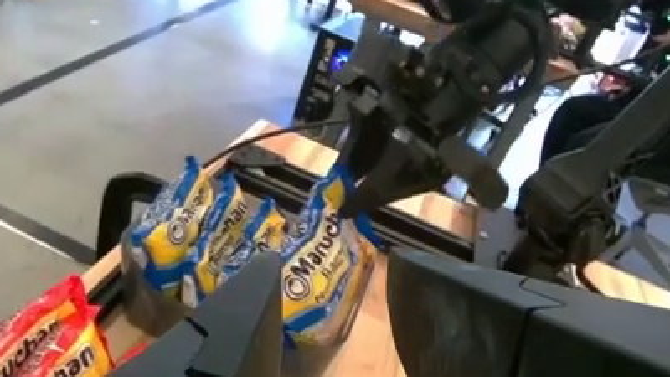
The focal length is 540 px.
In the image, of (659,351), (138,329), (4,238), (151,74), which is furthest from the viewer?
(151,74)

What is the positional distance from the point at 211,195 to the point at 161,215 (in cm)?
6.2

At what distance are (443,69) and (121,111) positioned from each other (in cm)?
211.1

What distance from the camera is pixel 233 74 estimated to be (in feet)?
9.542

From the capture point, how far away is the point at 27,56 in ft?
7.780

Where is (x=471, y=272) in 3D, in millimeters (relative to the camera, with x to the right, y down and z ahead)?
(21, 13, 88)

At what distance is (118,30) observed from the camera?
9.576 ft

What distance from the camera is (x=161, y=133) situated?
220.7 centimetres

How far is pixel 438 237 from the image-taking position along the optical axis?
2.286 feet

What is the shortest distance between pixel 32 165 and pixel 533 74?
1.798 metres

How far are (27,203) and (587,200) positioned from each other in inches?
63.09

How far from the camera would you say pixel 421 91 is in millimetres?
392

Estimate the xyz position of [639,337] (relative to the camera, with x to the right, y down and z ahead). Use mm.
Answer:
(28, 14, 53)

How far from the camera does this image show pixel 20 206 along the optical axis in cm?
159.4

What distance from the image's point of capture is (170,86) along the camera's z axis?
257.2 centimetres

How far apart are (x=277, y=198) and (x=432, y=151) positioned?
0.972 feet

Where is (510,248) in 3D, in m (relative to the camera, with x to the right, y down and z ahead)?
(0.214, 0.074, 0.693)

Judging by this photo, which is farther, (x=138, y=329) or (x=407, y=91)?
(x=138, y=329)

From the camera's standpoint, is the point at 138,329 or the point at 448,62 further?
the point at 138,329

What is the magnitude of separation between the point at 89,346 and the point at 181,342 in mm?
287

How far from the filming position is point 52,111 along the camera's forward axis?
6.803 feet

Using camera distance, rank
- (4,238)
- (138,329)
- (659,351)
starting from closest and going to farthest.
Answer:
(659,351), (138,329), (4,238)

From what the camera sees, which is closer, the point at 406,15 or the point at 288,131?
the point at 288,131
